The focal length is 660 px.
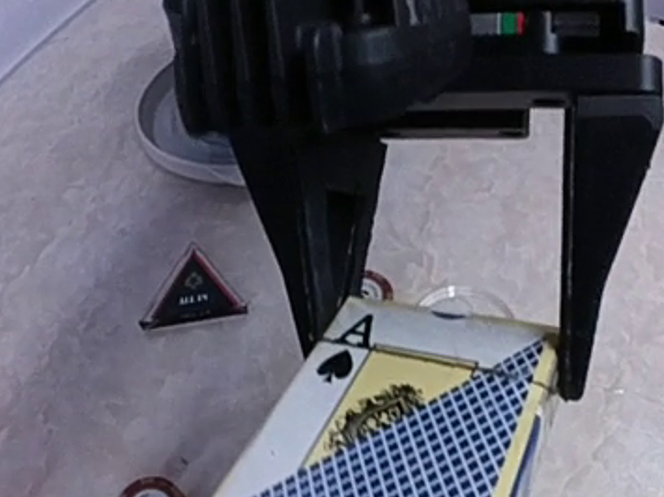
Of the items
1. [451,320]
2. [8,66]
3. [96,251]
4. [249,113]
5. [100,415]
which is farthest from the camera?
[8,66]

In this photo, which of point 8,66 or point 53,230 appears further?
point 8,66

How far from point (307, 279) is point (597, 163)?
0.080 m

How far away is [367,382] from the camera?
0.523 feet

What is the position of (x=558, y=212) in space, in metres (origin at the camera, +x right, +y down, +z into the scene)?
(0.154, -0.026, 0.433)

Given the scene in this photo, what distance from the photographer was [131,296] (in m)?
0.424

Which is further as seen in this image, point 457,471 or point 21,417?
point 21,417

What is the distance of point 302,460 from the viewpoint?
0.471 feet

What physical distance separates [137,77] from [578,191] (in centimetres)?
53.4

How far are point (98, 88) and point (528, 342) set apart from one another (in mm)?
539

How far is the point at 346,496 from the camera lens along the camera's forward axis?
13.3cm

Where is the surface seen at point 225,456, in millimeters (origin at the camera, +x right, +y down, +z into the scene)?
(-60, 112, 345)

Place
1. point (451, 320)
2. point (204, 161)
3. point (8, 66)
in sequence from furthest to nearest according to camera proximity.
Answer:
point (8, 66) > point (204, 161) > point (451, 320)

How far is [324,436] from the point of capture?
14.8 centimetres

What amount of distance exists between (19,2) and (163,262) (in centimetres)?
42.7

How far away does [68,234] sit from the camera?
468 mm

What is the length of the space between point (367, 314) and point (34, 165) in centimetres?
44.6

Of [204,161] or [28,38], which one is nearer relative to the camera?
[204,161]

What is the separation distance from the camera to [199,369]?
38.4 cm

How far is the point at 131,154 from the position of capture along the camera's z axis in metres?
0.520

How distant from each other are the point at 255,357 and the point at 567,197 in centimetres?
27.3

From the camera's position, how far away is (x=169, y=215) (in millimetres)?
469

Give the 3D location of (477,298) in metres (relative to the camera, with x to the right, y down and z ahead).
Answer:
(0.089, 0.030, 0.395)
